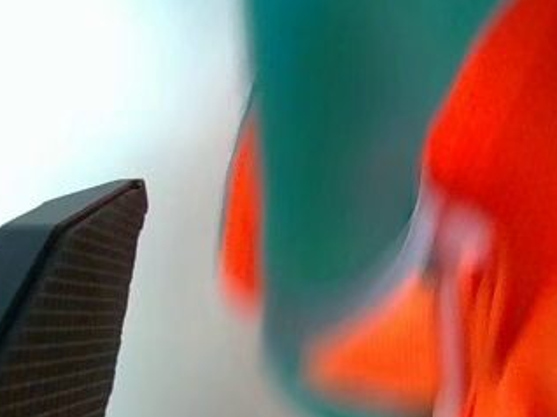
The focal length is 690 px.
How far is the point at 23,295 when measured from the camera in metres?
0.069

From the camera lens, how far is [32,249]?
0.245 feet

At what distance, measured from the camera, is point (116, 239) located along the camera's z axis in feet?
0.315

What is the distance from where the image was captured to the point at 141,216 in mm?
108

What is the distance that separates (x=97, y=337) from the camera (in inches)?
3.45
